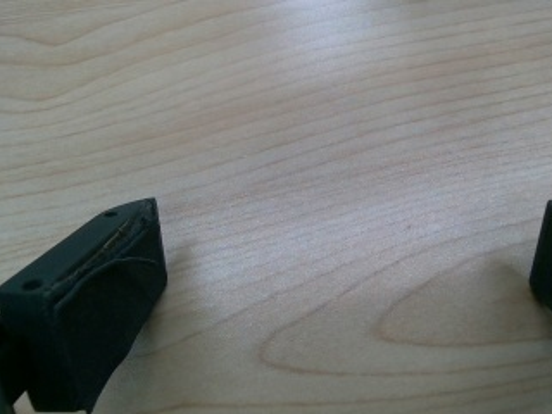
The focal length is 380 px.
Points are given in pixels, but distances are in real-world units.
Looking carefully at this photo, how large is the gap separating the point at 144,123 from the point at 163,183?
23 mm

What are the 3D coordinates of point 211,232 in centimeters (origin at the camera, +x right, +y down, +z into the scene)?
(-1.7, 0.7, 10.4)

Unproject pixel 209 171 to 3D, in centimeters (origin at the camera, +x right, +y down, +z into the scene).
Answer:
(-1.9, -1.0, 11.2)

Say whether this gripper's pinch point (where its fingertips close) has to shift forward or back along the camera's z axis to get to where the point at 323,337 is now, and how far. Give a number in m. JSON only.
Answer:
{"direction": "back", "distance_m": 0.019}

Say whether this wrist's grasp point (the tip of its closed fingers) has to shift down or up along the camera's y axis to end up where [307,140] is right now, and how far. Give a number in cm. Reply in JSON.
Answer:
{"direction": "up", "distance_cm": 2.2}

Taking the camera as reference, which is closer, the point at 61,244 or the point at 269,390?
the point at 61,244

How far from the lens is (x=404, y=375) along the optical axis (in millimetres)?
86

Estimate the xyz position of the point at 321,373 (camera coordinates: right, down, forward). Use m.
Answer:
(0.011, 0.040, 0.088)

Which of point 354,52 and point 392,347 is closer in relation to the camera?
point 392,347

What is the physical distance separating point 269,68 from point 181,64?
30mm

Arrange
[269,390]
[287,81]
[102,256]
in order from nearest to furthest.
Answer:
[102,256] → [269,390] → [287,81]

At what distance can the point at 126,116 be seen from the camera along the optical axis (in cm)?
12.2

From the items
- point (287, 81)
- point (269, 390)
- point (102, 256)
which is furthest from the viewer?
point (287, 81)

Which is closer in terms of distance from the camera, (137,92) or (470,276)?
(470,276)

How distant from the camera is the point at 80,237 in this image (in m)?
0.070

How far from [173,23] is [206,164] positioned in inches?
2.43

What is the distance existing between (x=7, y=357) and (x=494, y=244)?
4.13 inches

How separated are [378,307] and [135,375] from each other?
61mm

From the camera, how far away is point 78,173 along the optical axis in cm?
11.5

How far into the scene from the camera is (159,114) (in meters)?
0.121

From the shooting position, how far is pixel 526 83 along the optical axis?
0.378 ft

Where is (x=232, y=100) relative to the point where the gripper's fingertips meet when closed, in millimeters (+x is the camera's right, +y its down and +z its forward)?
(-34, -36, 11)

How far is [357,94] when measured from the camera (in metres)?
0.119

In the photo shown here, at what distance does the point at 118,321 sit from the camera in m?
0.070

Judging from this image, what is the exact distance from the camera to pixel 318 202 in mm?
105

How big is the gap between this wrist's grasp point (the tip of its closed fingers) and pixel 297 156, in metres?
0.022

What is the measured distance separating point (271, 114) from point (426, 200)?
0.177ft
